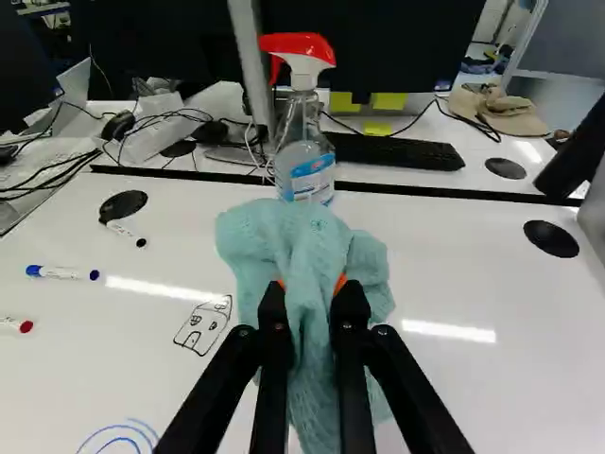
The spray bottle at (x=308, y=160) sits 35.1 centimeters from the camera.
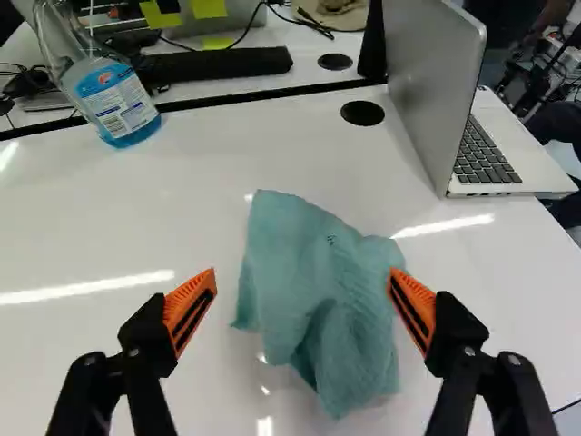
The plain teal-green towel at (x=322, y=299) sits 18.4 centimeters from the camera.
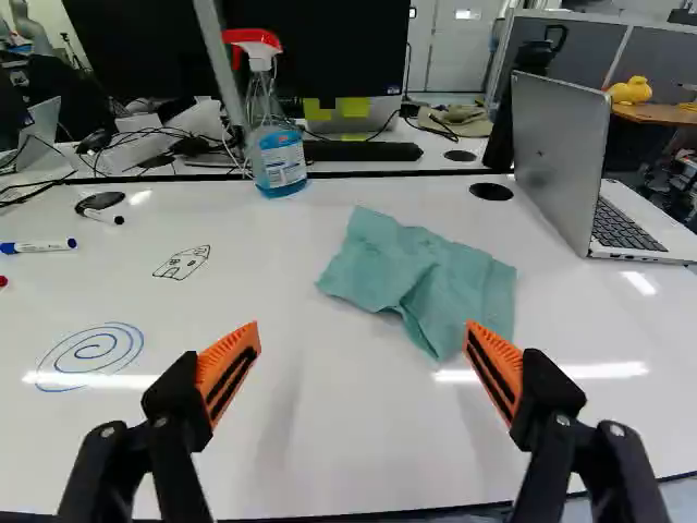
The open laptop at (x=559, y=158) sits 38.5 centimeters from the camera.
